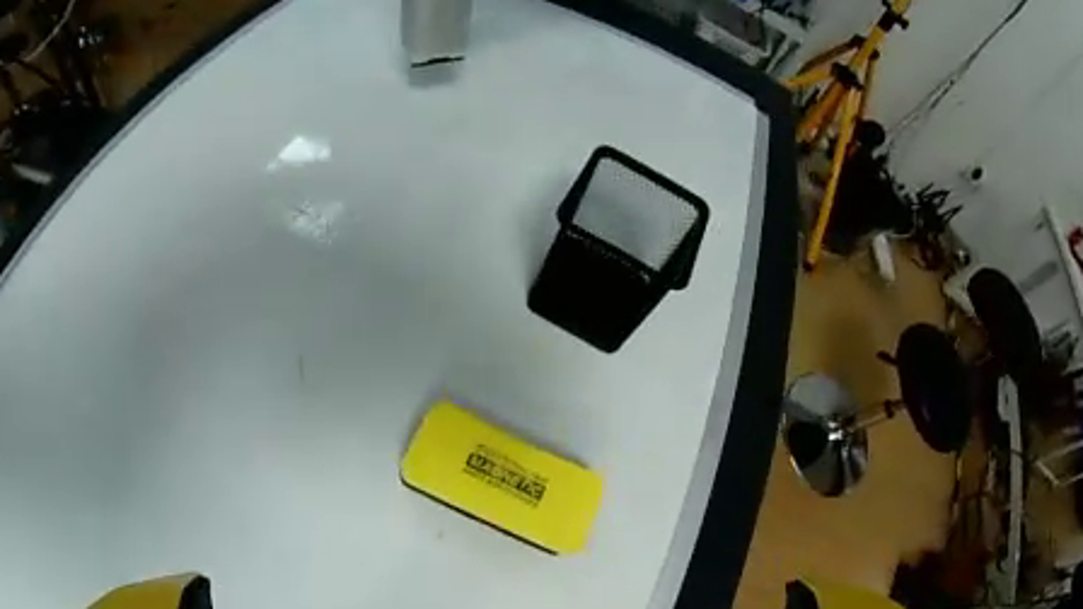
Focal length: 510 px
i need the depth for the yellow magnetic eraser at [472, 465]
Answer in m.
0.272 m.
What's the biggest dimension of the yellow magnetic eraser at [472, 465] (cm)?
10.8 cm.
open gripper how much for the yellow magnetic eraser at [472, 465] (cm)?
4.8 cm.
